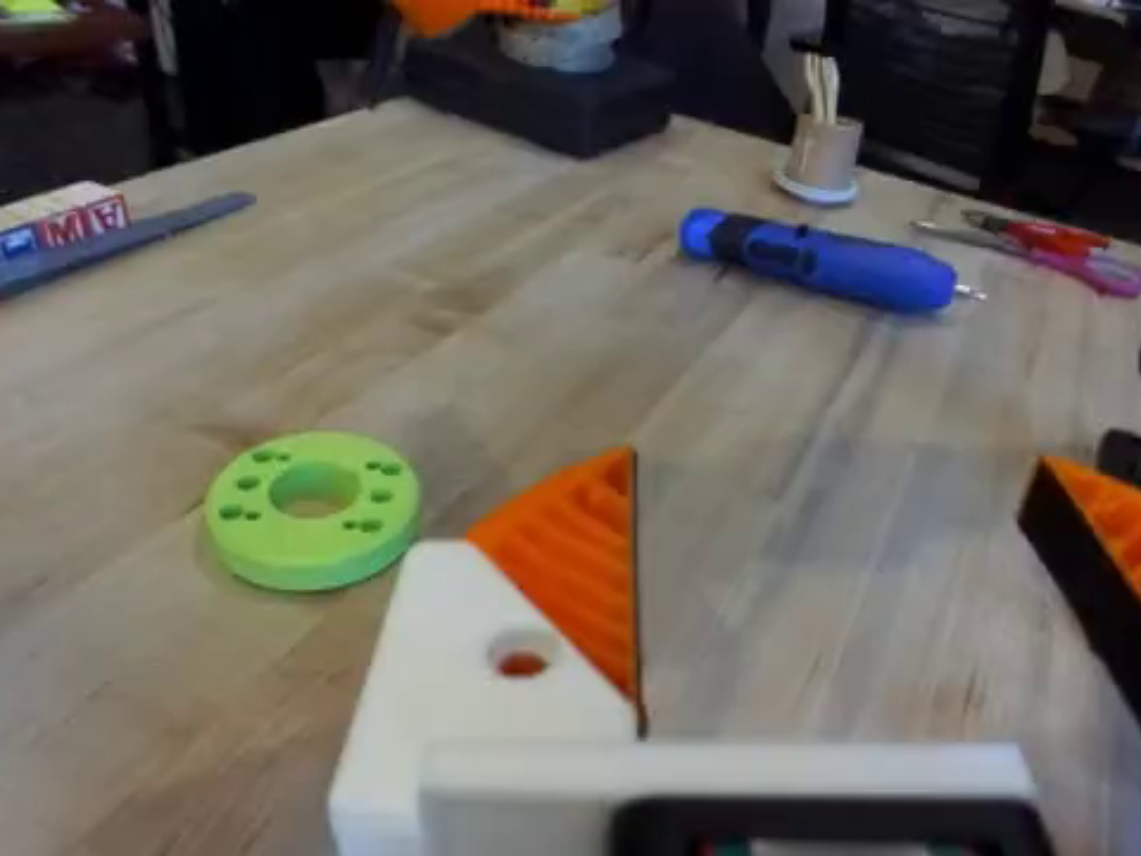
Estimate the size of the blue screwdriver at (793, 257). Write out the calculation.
Real size: about 23.9 cm
Edge pixels: (681, 235), (982, 295)
Size in the image = sqrt((982 - 681)^2 + (295 - 235)^2) = 307 px
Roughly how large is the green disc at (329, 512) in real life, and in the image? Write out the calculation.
Real size: about 8.7 cm
Edge pixels: (205, 512), (417, 512)
Size in the image = 417 - 205 = 212 px
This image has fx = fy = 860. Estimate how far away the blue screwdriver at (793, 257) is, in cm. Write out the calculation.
Distance = focal length * real size / size in the image = 860 * 23.9 / 307 = 67.0 cm
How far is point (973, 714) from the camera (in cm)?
35.6
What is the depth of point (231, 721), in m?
0.309
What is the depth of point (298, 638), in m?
0.341
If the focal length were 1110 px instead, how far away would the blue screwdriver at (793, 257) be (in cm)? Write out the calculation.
Distance = focal length * real size / size in the image = 1110 * 23.9 / 307 = 86.4 cm
